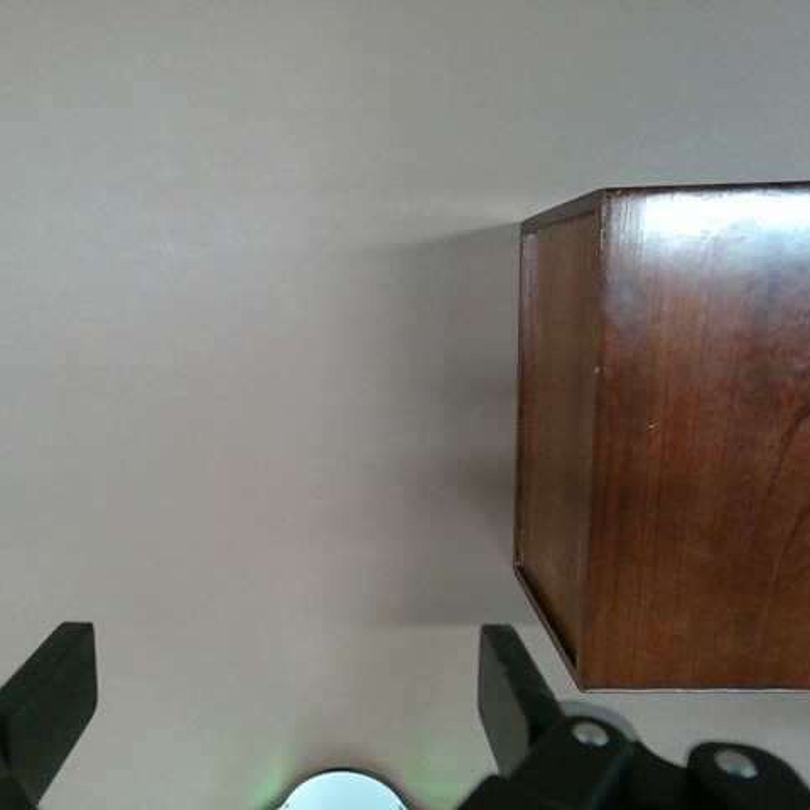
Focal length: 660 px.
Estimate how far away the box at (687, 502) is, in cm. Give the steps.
Actual size ≈ 33.7 cm
Edges: (687, 188), (687, 687)
Size in the image = 687 − 188 = 499 px
Depth = focal length × actual size ÷ size in the image = 660 × 33.7 ÷ 499 = 44.6 cm
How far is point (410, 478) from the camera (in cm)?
65.5
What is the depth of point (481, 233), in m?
0.61
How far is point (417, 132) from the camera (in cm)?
59.7
